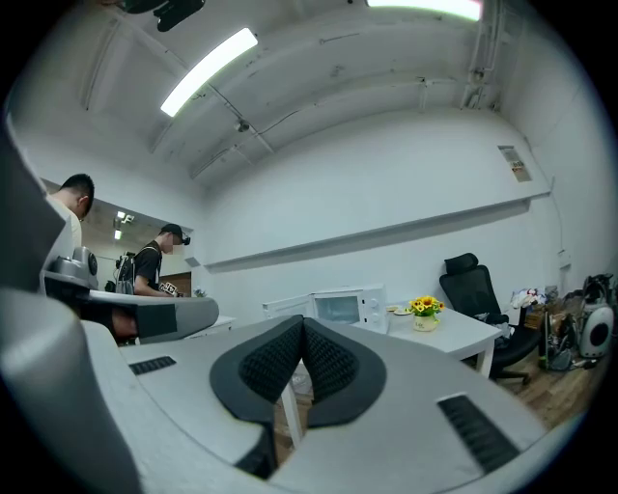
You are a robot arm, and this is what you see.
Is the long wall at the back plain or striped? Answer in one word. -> Plain
Work out how far the microwave located at (338, 309) is from the camera's viewpoint. Answer in metres. A rough figure will do. Just the number. -> 1.1
Depth to pixel (210, 189), please. Answer in metres. A rough figure will do. Just the number. -> 2.6
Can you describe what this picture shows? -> A fisheye view over a grey and black gripper shows a white-walled room with two people on the left, and an open microwave and a pot of flowers by a white table.
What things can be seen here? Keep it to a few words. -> Gripper, microwave, flowers, table, office chair, two people, ceiling lights
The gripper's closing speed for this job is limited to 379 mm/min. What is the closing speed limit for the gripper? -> The gripper's closing speed is limited to 379 mm/min.
